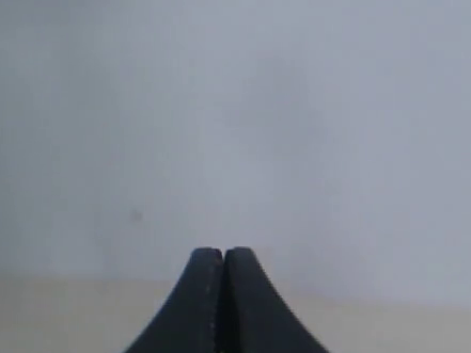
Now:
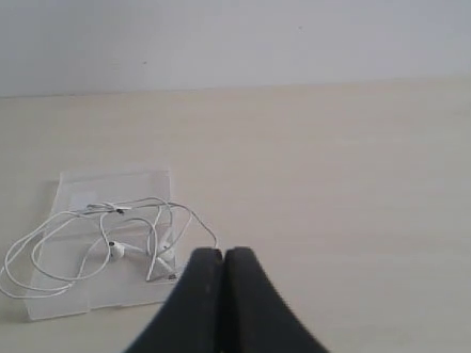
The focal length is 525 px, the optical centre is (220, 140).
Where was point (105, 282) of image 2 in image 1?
out of view
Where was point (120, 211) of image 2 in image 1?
out of view
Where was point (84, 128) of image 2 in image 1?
hidden
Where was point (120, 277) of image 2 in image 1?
out of view
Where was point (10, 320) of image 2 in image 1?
out of view
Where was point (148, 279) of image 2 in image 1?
out of view
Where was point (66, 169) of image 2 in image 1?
out of view
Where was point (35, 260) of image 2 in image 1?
out of view
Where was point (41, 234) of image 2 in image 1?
out of view
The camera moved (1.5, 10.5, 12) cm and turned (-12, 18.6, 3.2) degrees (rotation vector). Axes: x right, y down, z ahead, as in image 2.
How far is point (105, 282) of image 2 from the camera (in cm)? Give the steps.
Match in image 1: out of view, so can't triangulate
Depth by eye ≈ 40.7 cm
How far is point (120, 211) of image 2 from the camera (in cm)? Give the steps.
Match in image 1: out of view, so can't triangulate
Depth by eye ≈ 48.1 cm
